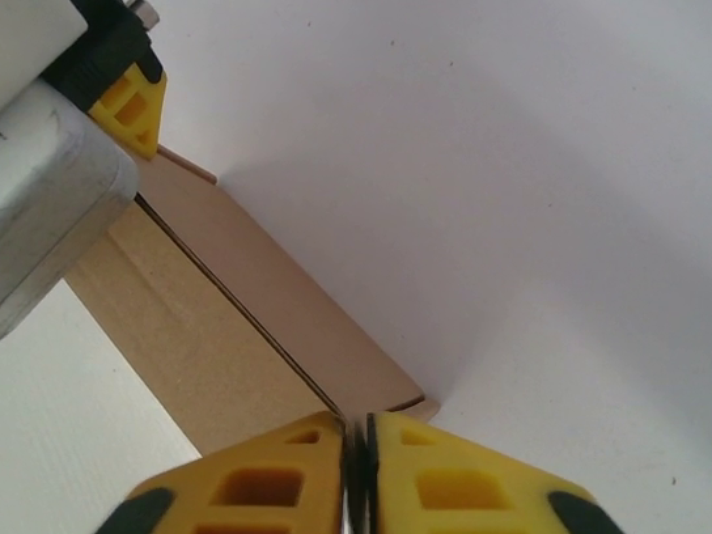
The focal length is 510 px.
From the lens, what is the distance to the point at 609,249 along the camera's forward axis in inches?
8.19

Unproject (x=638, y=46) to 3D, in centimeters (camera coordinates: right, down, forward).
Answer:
(12.4, -9.7, 21.9)

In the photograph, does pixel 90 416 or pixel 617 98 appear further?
pixel 90 416

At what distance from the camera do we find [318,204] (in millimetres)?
247

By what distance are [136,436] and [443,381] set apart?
15.2 centimetres

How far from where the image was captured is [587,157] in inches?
8.53

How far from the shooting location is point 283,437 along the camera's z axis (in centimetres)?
8.0

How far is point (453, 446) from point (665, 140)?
7.56 inches

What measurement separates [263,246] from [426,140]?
0.09 meters

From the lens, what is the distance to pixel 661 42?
0.22 metres

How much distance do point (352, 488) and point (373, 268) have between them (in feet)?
0.50

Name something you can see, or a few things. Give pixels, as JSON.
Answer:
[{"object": "silver screw", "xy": [142, 9]}]

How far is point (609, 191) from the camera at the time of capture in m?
0.21

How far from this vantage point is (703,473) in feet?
0.61

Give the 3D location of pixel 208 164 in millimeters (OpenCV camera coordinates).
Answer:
(-78, -54, 269)

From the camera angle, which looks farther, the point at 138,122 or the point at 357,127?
the point at 357,127

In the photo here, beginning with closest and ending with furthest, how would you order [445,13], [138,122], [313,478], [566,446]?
1. [313,478]
2. [138,122]
3. [566,446]
4. [445,13]

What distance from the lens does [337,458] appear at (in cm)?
7.4
